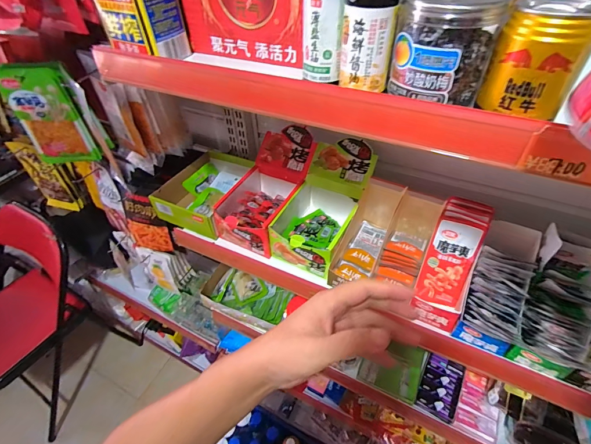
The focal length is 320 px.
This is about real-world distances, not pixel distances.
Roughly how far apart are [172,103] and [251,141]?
0.208m

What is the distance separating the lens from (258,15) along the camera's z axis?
388 millimetres

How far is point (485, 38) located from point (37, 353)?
148.6cm

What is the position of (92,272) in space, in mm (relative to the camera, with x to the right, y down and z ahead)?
(-823, 206, 1311)

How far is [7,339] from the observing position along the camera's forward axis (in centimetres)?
138.4

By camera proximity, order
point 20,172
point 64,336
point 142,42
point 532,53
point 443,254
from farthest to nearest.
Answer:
point 20,172 → point 64,336 → point 443,254 → point 142,42 → point 532,53

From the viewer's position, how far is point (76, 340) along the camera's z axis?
146.0cm

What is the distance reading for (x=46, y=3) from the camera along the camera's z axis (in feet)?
1.353

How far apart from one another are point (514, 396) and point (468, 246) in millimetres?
399

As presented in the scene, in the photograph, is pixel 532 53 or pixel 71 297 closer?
pixel 532 53

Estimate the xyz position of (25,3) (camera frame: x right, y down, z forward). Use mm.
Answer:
(-323, -262, 388)

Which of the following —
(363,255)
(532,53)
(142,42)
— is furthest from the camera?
(363,255)

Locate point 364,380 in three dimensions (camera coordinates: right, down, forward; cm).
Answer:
(15.9, 36.6, 74.7)

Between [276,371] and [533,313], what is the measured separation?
1.292 feet

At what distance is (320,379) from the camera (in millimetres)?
929

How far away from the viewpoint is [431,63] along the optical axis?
268 mm

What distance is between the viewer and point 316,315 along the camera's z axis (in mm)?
277

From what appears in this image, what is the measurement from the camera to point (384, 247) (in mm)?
569

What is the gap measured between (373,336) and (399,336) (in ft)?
0.245

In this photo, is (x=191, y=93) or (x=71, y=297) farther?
(x=71, y=297)

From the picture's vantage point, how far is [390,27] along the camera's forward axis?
0.278 m

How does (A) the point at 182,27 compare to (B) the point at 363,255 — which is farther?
(B) the point at 363,255

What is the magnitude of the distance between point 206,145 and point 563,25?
0.780 metres
